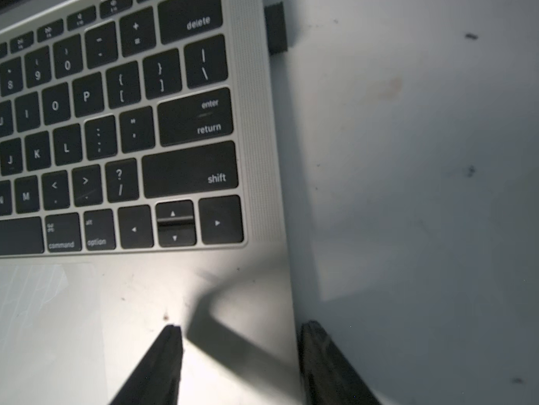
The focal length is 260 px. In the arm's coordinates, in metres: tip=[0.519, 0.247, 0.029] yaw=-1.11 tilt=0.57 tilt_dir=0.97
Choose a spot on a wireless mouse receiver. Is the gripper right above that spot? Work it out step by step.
Wireless mouse receiver: at (275, 28)
Where the gripper would land: (236, 333)
Gap right in the picture ≈ 0.013 m
Gap up in the picture ≈ 0.103 m
Picture right, in the arm's axes = (cos(yaw), sin(yaw)) = (cos(-1.11), sin(-1.11)) = (0.445, -0.896)
Picture up, in the arm's axes = (-sin(yaw), cos(yaw)) = (0.896, 0.445)
Move = gap right × picture right + gap up × picture up = 0.013 × (0.445, -0.896) + 0.103 × (0.896, 0.445) = (0.098, 0.034) m
Goal = tip + move = (0.519, 0.247) + (0.098, 0.034) = (0.617, 0.281) m
Length of the move = √(0.098² + 0.034²) = 0.104 m
Lined up (within 0.02 m)? 0.104 ≥ 0.02, so no
